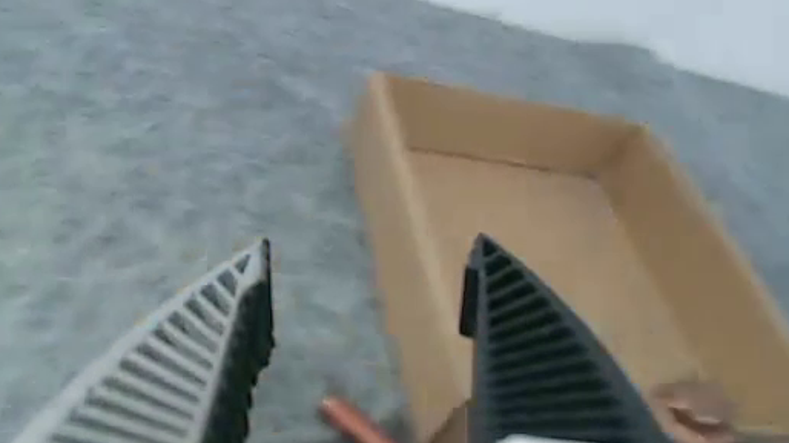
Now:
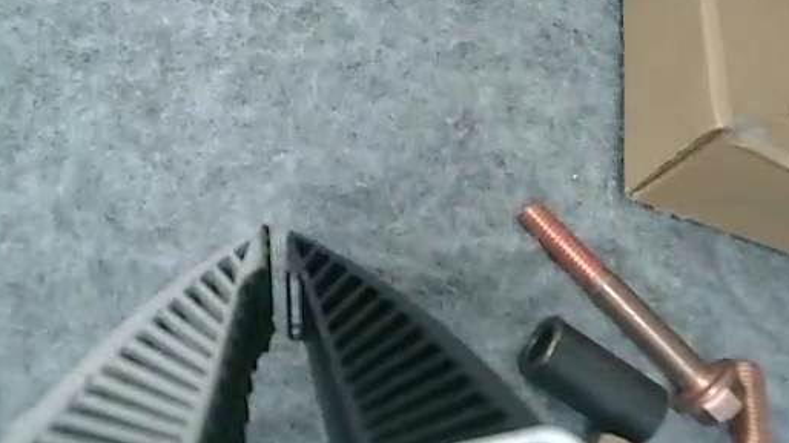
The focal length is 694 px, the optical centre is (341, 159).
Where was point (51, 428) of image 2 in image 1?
on the gripper
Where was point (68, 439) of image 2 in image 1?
on the gripper
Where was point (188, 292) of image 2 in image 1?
on the gripper
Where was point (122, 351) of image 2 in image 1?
on the gripper
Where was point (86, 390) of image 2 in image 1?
on the gripper
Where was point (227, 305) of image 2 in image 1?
on the gripper
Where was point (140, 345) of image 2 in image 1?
on the gripper
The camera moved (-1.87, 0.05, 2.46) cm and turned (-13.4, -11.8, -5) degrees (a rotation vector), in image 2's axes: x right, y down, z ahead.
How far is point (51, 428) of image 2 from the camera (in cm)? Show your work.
In image 1: it moves with the camera, so can't triangulate
Estimated depth ≈ 8.9 cm
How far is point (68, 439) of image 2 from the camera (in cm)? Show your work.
In image 1: it moves with the camera, so can't triangulate
Estimated depth ≈ 8.7 cm
